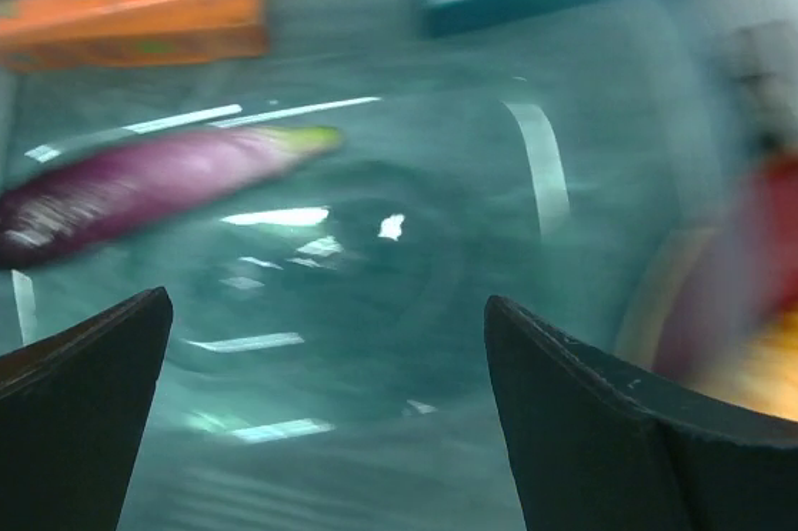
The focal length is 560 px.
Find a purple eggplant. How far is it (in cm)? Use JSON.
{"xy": [136, 186], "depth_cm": 25.7}
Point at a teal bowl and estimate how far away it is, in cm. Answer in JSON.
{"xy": [578, 221], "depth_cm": 29.1}
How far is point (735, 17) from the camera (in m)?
0.246
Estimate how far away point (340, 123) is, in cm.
29.0
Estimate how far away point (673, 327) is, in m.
0.283
